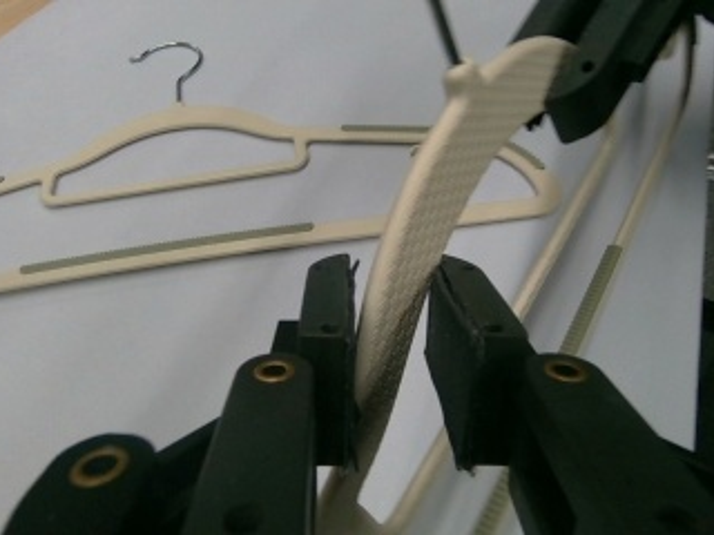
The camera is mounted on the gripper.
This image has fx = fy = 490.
<question>Tell me how far into the scene point [543, 226] sits, measured from the camera. Reply in plain English.</question>
<answer>The camera is 254 millimetres from point [543, 226].</answer>
<question>For my depth test, please say which of point [558, 504] and point [387, 52] is the farther object. Reply in plain English.</question>
<answer>Point [387, 52] sits farther back.</answer>
<question>How far from the camera would you say point [280, 43] is? Reply in plain English.</question>
<answer>352 millimetres.</answer>
<question>In terms of depth, which comes first from the camera: point [329, 65] or point [14, 475]? Reply in plain English.</question>
<answer>Point [14, 475], it seems.</answer>
<question>Compute the depth of point [233, 54] in camera coordinates. Reply in plain English.</question>
<answer>Maybe 346 millimetres.</answer>
<question>Say how far point [387, 52] is from point [280, 43]. Reply in plain English.</question>
<answer>~79 millimetres</answer>
